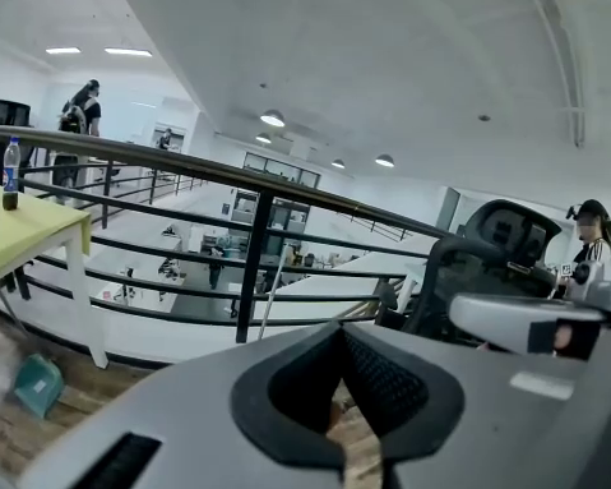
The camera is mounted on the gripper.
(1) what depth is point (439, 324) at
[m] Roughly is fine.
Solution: 0.62 m from the camera.
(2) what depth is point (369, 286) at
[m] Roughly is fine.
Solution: 3.37 m from the camera.
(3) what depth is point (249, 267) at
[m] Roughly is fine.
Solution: 0.91 m from the camera.
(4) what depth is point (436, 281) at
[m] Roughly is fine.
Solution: 0.55 m from the camera.
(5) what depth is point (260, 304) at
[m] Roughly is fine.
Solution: 2.81 m from the camera.
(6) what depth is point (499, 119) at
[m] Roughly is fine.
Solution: 1.72 m from the camera.
